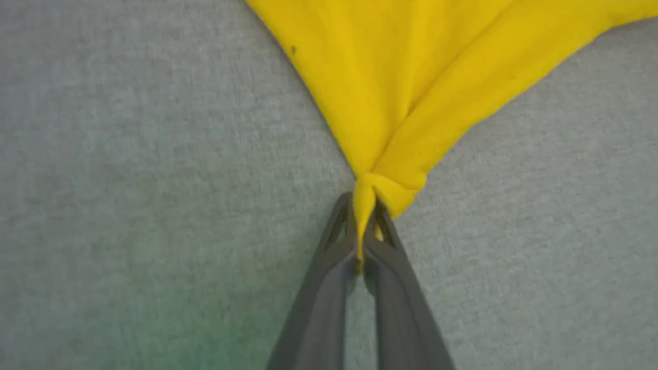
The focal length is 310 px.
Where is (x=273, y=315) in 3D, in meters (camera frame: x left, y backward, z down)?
(0.018, -0.103, 0.043)

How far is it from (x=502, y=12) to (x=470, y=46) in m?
0.025

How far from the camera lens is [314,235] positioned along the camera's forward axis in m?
0.109

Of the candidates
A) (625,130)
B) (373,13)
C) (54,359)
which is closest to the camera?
(54,359)

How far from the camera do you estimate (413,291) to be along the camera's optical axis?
6.8 centimetres

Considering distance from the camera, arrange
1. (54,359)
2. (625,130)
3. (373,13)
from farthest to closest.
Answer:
1. (625,130)
2. (373,13)
3. (54,359)

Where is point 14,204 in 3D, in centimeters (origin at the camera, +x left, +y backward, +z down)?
(9.5, -9.6, 0.6)

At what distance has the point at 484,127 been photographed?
12.7 centimetres

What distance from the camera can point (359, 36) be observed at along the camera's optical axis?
0.115 metres

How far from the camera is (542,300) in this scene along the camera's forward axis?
12.3 cm

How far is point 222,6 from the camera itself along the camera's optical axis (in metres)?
0.117

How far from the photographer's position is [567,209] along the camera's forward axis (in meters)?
0.130

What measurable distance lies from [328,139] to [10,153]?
10.0 cm

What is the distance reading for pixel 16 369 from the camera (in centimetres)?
9.0

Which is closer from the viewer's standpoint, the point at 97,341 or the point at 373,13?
the point at 97,341

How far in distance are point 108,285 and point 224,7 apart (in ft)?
0.338

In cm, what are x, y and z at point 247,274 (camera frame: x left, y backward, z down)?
(2.6, -10.3, 2.9)

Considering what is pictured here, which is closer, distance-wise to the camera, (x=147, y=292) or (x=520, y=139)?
(x=147, y=292)

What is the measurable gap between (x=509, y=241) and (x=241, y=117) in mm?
114

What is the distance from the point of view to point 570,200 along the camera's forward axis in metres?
0.131

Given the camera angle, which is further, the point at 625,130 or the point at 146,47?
the point at 625,130

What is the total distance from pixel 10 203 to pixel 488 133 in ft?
0.553

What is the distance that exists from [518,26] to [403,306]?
12.1 centimetres
